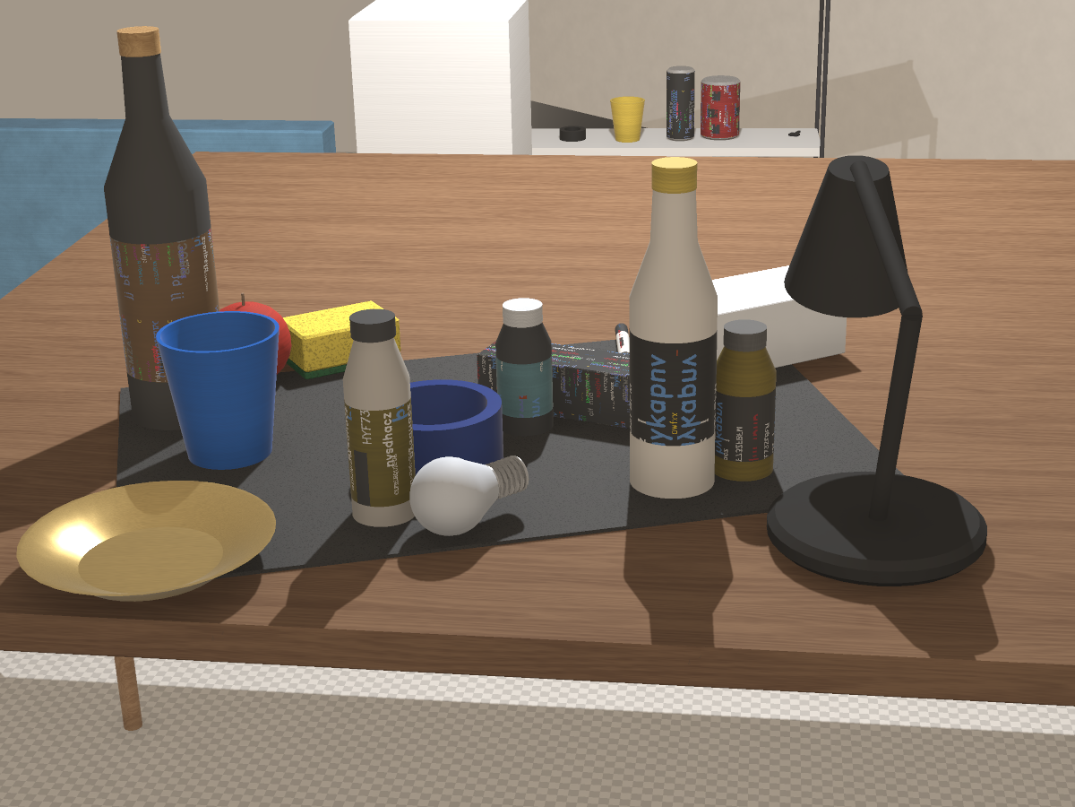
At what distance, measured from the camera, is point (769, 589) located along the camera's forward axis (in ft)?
3.426

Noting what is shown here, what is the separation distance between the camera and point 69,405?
1.355m

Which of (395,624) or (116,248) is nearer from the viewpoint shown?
(395,624)

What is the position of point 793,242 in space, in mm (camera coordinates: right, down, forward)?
(264, -166, 1722)

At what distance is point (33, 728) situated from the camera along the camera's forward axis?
2.526m

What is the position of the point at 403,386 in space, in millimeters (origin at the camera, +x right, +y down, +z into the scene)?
(-89, -11, 1105)

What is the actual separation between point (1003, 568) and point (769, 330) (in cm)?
36.5

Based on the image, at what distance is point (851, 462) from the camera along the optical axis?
121.1cm

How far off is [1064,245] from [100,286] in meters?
0.966

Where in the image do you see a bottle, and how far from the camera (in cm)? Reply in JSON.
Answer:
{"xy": [155, 228], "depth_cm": 123.4}

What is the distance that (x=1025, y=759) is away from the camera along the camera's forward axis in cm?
239.1

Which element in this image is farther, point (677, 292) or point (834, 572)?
point (677, 292)

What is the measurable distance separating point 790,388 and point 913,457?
0.495 feet

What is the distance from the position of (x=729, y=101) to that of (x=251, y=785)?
1.552 metres

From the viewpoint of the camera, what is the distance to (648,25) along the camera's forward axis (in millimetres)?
5941

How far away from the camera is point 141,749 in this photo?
246.8cm

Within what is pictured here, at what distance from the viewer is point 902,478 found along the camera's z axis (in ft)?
3.745
